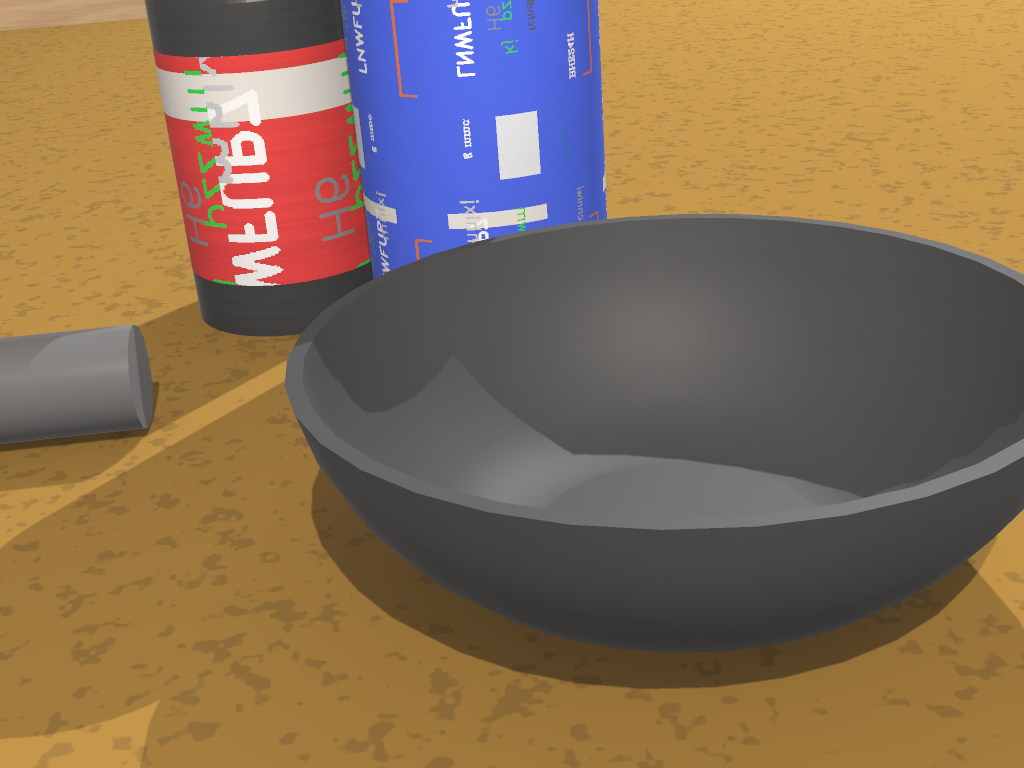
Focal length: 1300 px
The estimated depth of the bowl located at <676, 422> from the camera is 28.0 cm.
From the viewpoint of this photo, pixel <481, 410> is 27.2 cm away.
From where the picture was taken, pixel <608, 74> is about 66.6 cm away.
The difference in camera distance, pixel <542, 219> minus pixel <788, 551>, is 14.4 cm.
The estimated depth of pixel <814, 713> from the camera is 20.0 cm.
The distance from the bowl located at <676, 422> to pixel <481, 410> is 4.3 cm.
